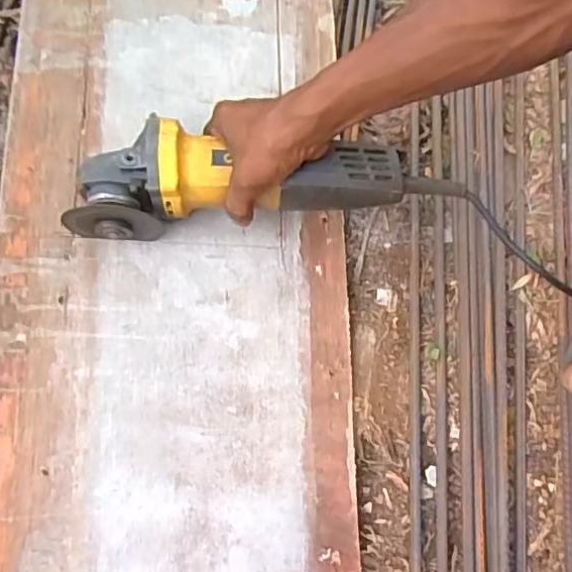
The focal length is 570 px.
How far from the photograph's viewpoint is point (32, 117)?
1.808ft

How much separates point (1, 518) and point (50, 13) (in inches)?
18.11

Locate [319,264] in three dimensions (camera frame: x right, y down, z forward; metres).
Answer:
(0.033, -0.016, 0.544)

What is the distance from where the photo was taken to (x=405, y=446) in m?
0.497

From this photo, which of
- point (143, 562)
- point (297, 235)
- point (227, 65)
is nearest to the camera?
point (143, 562)

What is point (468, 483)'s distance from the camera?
1.569 ft

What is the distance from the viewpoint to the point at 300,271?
0.540 meters

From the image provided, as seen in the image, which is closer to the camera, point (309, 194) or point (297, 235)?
point (309, 194)

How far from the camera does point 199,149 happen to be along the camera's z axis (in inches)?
19.35

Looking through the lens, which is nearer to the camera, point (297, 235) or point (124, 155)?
point (124, 155)

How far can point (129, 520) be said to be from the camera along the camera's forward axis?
436 millimetres

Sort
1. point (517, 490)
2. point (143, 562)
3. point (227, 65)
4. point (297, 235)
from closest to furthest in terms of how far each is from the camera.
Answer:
point (143, 562) → point (517, 490) → point (297, 235) → point (227, 65)

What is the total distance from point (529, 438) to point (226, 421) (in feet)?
0.901

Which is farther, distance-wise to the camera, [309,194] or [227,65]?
[227,65]

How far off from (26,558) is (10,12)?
548 millimetres

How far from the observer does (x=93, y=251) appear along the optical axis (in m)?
0.513

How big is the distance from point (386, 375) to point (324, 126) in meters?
0.224

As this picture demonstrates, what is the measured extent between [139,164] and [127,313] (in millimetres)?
121

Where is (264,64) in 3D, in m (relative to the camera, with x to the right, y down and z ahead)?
(-0.019, -0.217, 0.617)

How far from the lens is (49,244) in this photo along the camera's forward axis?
0.508m

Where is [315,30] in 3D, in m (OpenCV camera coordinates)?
(0.033, -0.259, 0.641)

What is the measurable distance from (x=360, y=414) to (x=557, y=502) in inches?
7.47

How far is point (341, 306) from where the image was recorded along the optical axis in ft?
1.745
